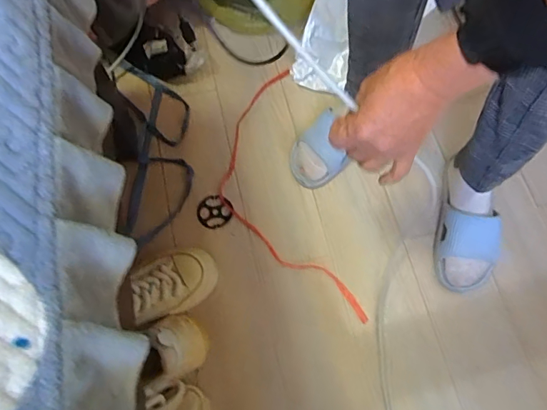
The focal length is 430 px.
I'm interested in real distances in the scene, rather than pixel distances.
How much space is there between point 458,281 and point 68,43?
65.8 centimetres

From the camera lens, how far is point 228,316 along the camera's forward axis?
2.386 feet

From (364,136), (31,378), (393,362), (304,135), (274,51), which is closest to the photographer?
(31,378)

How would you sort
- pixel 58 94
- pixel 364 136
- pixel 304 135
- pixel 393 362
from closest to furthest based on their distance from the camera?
pixel 58 94 → pixel 364 136 → pixel 393 362 → pixel 304 135

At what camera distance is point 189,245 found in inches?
29.19

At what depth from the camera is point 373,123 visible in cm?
38.2

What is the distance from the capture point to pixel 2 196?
0.220 meters

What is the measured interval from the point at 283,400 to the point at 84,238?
1.774 ft

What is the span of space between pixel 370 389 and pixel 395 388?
0.039 metres

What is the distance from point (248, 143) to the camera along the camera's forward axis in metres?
0.820

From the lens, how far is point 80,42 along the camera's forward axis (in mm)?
309

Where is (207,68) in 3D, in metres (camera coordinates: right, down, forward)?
(-0.133, -0.276, 0.862)

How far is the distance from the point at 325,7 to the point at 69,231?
71.2 cm

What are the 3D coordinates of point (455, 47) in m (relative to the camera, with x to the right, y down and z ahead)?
(0.136, -0.117, 0.318)

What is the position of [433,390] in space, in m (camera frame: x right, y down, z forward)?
(0.253, 0.292, 0.674)

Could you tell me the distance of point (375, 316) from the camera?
0.708 metres

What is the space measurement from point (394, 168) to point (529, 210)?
1.632ft

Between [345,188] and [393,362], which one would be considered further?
[345,188]

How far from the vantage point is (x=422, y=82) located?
0.353 metres

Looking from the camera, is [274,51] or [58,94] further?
[274,51]

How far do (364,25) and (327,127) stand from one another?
0.217 metres

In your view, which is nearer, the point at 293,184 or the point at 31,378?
the point at 31,378

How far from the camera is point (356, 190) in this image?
78.7 centimetres
